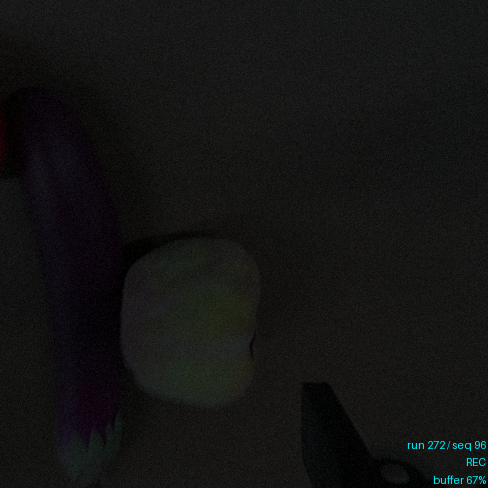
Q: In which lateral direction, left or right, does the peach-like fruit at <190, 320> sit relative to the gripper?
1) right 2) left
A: 1
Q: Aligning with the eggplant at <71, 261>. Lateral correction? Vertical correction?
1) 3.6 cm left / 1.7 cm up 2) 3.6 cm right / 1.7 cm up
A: 1
